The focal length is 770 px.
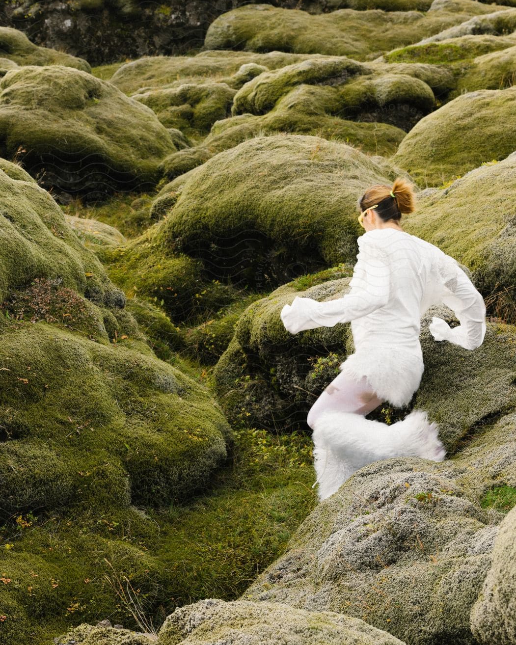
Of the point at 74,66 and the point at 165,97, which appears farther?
the point at 74,66

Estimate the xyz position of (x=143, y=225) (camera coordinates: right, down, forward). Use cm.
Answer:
(-345, -292, 2325)

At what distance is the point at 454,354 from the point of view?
33.8 ft

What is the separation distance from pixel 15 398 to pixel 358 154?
1176cm

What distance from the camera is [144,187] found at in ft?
84.7

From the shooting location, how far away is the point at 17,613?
7.67 meters

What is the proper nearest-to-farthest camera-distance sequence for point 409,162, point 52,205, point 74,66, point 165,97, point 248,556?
point 248,556 → point 52,205 → point 409,162 → point 165,97 → point 74,66

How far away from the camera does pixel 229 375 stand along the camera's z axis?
46.8 feet

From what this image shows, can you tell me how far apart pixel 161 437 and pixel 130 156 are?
17044mm

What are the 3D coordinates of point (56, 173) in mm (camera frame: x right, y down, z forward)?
(-6384, -4721, 24416)

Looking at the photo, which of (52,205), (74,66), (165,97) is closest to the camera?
(52,205)

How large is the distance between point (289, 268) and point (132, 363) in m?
6.23

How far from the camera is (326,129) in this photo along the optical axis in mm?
25575

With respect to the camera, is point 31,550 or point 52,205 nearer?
point 31,550

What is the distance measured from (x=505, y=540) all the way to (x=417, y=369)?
4.25 m

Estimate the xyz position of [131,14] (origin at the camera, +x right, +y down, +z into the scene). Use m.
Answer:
(-8.24, -20.10, 50.53)

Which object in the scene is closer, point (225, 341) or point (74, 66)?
point (225, 341)

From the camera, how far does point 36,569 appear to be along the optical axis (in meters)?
8.26

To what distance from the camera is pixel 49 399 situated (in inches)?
397

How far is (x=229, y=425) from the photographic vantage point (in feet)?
40.9

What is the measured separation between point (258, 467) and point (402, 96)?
19967 mm

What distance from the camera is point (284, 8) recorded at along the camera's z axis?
169 feet

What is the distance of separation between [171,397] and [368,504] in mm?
4654
